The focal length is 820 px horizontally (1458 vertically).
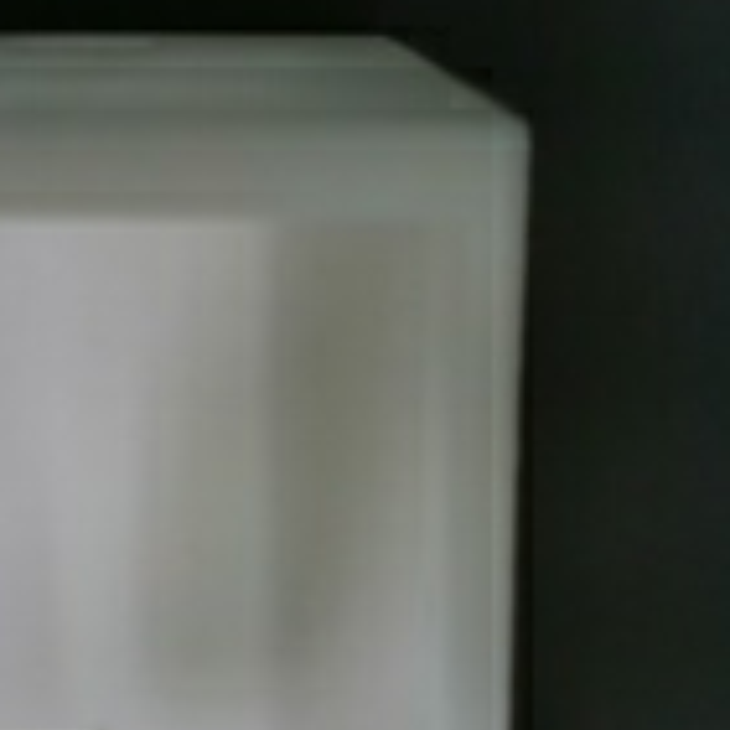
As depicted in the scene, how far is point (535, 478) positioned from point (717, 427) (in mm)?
44

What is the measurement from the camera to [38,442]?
0.148 m

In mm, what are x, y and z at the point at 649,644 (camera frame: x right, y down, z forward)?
(70, 39, 205)

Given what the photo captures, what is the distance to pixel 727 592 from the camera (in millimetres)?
205

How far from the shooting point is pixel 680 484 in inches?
7.88

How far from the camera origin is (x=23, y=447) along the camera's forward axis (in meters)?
0.148

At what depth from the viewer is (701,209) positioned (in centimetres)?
19.2

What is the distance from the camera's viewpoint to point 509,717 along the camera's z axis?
197 mm

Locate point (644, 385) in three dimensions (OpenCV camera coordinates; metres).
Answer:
(0.066, 0.003, 0.196)

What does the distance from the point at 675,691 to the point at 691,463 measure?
33 millimetres

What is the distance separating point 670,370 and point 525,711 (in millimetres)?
58

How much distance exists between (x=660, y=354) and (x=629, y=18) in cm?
4.5

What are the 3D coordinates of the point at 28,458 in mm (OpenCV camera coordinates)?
(-62, 10, 148)

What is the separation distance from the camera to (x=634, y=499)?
0.200m

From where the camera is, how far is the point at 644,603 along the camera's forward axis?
20.4 cm

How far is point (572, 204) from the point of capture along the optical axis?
18.9 centimetres

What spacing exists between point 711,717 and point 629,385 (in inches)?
2.16

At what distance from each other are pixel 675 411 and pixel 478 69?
0.066 meters
